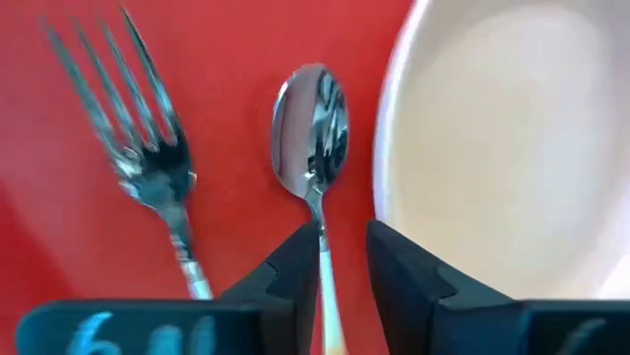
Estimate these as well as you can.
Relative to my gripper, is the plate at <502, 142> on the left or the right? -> Right.
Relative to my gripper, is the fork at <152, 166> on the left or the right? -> Left.
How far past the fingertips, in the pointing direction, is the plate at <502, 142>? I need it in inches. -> 2.9 inches.
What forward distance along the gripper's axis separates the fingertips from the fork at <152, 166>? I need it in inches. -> 0.4 inches.
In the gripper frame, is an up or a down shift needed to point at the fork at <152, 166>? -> Up.
